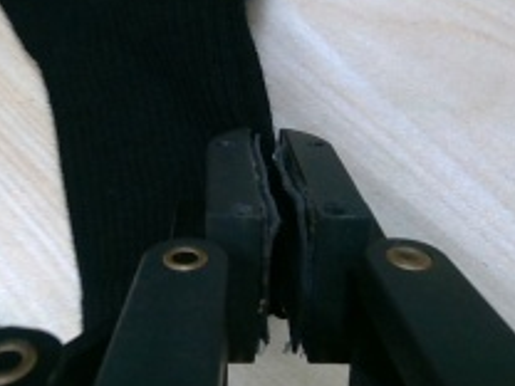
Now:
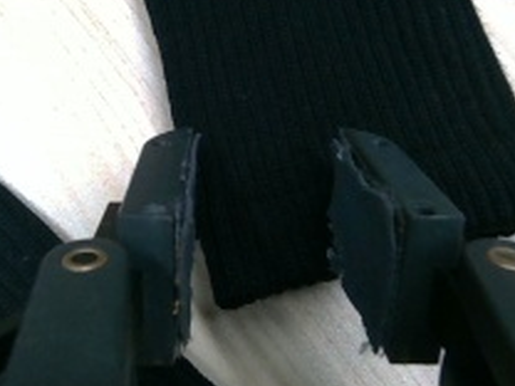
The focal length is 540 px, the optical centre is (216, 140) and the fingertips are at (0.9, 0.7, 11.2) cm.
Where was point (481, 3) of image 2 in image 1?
[339, 78]
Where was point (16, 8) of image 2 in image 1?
out of view
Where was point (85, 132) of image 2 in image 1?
[30, 257]
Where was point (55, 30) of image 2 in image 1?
out of view
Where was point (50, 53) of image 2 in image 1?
out of view
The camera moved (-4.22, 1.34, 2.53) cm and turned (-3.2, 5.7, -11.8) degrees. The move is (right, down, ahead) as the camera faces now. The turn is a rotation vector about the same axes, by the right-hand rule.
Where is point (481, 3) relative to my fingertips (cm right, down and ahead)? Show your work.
Match in image 1: (339, 78)
Lens distortion: small
With the camera's turn undone = (339, 78) rotated by (3.2, -5.7, 11.8) degrees = (297, 70)
Parallax in x = 297 - 481 = -184 px
Pixels from centre = 297 - 216 = 81 px
Depth = (focal length * move right - pixels from centre * move ahead) / parallax = (540 * (-4.22) - 81 * 2.53) / (-184) = (-2278.8 - 204.93) / (-184) = -2483.73 / (-184) = 13.5 cm
Right of the camera = (x - centre x) * depth / focal length = (481 - 216) * 13.5 / 540 = 6.6 cm
Down from the camera = (y - centre y) * depth / focal length = (3 - 140) * 13.5 / 540 = -3.4 cm
Offset = (right, down, depth) - fingertips = (6.6, -3.4, 13.5) - (0.9, 0.7, 11.2) = (5.7, -4.1, 2.3) cm
Would the fingertips close on that exact spot? no
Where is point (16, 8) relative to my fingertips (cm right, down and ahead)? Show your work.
Match in image 1: out of view, so can't triangulate
Depth by eye: about 12.9 cm
Right of the camera = (x - centre x) * depth / focal length = (16 - 216) * 12.9 / 540 = -4.8 cm
Down from the camera = (y - centre y) * depth / focal length = (8 - 140) * 12.9 / 540 = -3.2 cm
Offset = (right, down, depth) - fingertips = (-4.8, -3.2, 12.9) - (0.9, 0.7, 11.2) = (-5.7, -3.9, 1.7) cm
Would the fingertips close on that exact spot? no
